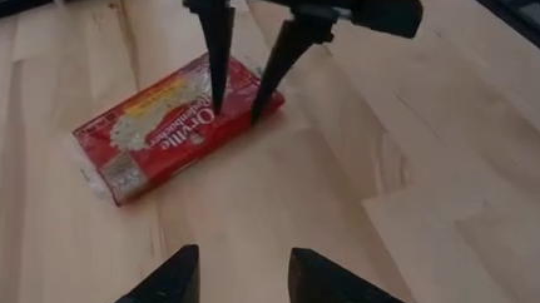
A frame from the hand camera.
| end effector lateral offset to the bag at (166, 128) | 2.0 inches to the left |
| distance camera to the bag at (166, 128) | 13.3 inches |
